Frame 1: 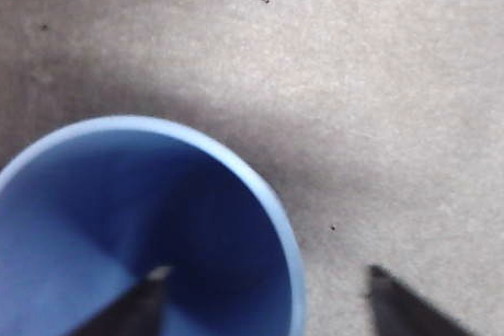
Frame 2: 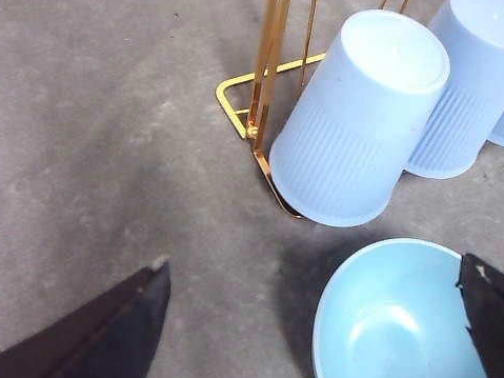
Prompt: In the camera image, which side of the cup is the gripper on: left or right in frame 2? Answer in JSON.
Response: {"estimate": "left"}

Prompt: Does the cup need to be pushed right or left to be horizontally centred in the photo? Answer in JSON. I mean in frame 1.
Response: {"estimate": "right"}

